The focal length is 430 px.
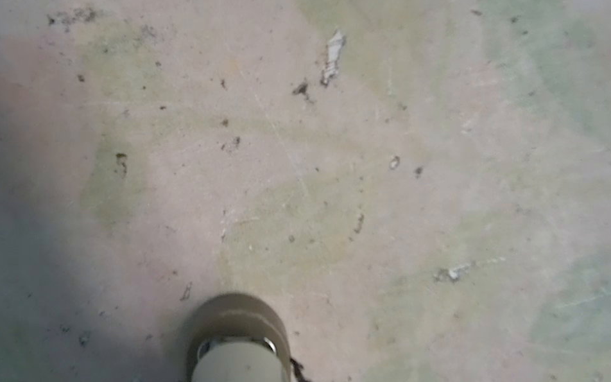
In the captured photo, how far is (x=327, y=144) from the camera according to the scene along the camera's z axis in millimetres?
105

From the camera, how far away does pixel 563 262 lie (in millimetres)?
118

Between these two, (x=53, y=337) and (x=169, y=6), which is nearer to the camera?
(x=169, y=6)

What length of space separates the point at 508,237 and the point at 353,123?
46 millimetres

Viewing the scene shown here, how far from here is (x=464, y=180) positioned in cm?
11.0

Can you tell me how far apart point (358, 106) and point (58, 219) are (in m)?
0.080

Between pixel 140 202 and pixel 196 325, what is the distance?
0.033m

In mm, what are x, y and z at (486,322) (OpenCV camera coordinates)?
(44, 30, 121)

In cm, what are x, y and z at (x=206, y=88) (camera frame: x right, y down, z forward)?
(-2.4, -2.3, 9.9)

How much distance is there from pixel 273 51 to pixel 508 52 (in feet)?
0.172

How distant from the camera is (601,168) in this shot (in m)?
0.112

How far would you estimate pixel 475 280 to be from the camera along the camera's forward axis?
118 mm

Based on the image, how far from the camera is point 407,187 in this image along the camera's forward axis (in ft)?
0.360

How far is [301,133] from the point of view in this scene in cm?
10.4

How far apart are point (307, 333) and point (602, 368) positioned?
0.245ft

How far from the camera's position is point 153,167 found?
10.3cm

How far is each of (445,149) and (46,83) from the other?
0.097 m

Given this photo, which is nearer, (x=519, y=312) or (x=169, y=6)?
(x=169, y=6)

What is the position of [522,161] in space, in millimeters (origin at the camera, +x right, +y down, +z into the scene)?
(49, -7, 110)

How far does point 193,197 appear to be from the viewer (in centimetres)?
10.6
